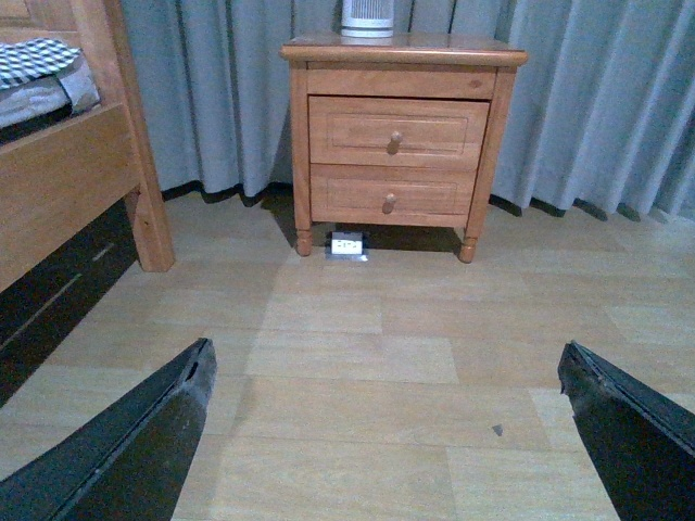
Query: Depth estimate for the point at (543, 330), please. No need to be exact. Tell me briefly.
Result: 906 mm from the camera.
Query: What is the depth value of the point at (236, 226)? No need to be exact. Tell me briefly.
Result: It's about 1270 mm away.
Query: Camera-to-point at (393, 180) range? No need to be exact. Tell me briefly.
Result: Looks like 961 mm.
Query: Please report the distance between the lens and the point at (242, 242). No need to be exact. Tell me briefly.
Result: I'd say 1194 mm.
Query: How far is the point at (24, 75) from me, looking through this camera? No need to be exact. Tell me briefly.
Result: 628 mm from the camera.
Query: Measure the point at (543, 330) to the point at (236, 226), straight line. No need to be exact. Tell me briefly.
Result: Approximately 860 mm.
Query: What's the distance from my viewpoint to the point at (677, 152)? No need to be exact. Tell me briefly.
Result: Around 1203 mm.
